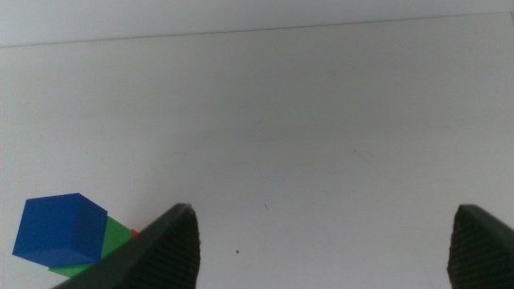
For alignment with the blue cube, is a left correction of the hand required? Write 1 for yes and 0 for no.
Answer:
1
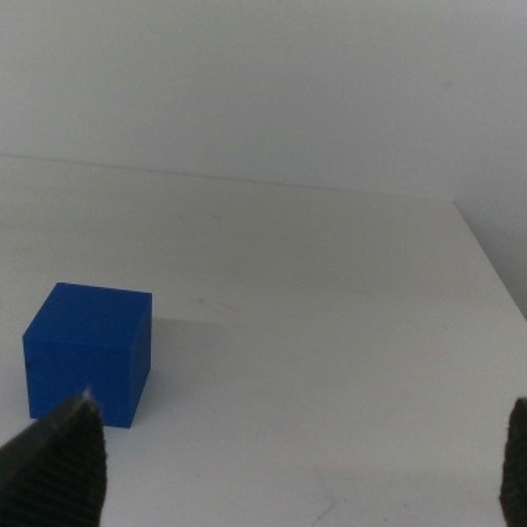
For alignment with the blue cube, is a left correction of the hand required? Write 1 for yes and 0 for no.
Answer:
1
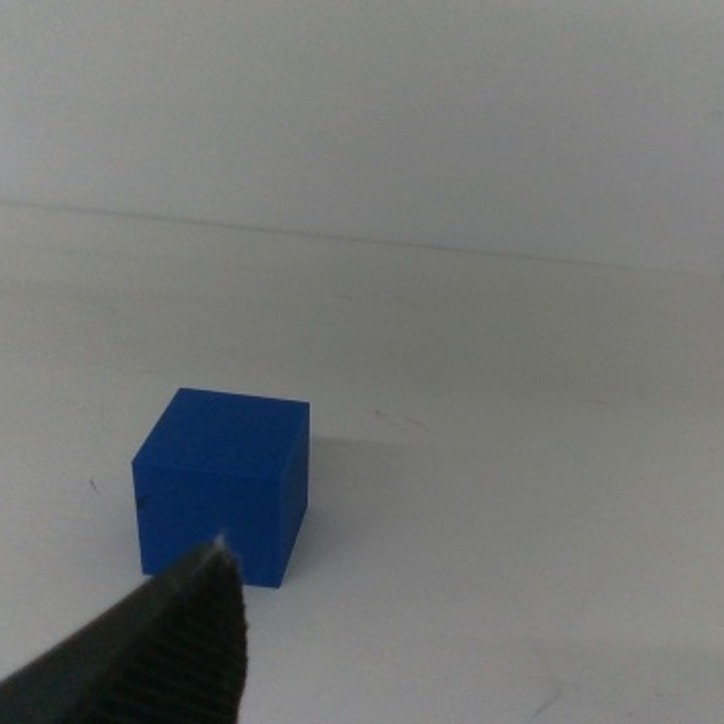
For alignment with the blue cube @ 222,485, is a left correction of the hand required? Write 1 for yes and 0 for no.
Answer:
1
